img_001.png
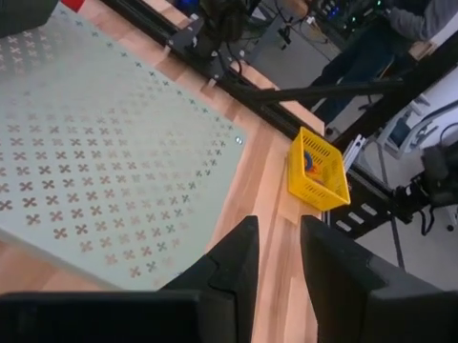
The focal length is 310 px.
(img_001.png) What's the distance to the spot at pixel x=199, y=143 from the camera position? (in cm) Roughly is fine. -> Around 30 centimeters.
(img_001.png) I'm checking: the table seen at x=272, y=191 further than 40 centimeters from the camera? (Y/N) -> Y.
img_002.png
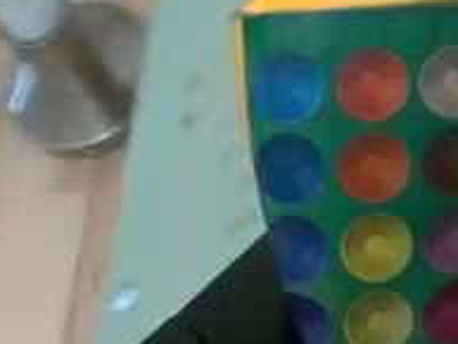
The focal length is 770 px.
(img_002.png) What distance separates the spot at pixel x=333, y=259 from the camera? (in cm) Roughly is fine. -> Around 8 centimeters.
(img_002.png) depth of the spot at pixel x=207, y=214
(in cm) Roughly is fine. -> Around 28 centimeters.
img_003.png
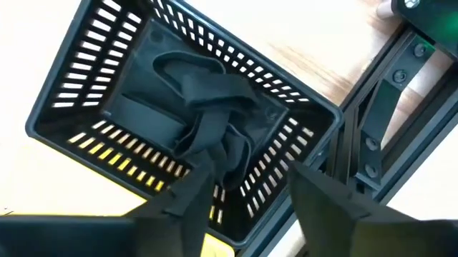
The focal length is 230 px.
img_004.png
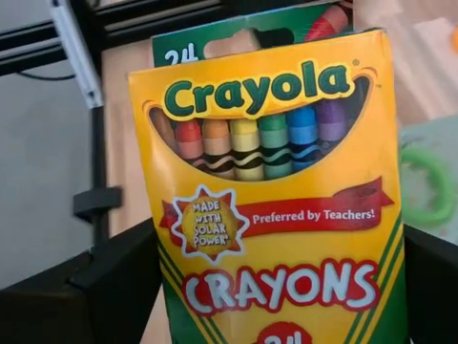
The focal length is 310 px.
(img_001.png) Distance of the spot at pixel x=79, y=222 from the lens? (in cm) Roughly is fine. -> Around 20 centimeters.
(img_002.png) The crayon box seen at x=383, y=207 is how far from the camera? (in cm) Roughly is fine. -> Around 8 centimeters.
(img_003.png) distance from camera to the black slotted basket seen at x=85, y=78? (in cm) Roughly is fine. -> Around 15 centimeters.
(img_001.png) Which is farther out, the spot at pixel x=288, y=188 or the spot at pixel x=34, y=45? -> The spot at pixel x=288, y=188.
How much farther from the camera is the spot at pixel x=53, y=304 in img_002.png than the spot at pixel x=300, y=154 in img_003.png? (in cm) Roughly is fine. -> 28 centimeters.
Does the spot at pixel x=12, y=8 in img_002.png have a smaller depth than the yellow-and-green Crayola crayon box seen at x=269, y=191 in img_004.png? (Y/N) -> N.
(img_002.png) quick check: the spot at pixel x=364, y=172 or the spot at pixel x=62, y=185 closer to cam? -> The spot at pixel x=364, y=172.
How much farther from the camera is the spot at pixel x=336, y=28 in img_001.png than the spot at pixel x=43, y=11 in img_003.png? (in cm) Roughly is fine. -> 167 centimeters.
